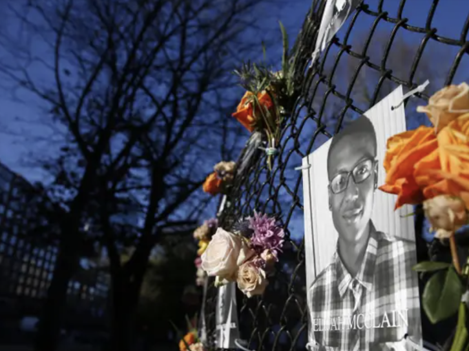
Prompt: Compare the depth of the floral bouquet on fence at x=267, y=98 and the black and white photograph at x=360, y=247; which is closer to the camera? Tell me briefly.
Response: The black and white photograph is closer to the camera.

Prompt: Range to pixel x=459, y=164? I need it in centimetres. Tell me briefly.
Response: About 48.4 cm.

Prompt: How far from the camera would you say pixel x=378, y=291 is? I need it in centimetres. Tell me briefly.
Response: Pixel x=378, y=291 sits about 62.1 cm away.

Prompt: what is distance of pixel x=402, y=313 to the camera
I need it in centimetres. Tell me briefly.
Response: It's roughly 58.2 cm from the lens.

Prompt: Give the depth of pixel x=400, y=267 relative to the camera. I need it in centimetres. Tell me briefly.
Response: Estimated at 59.3 cm.

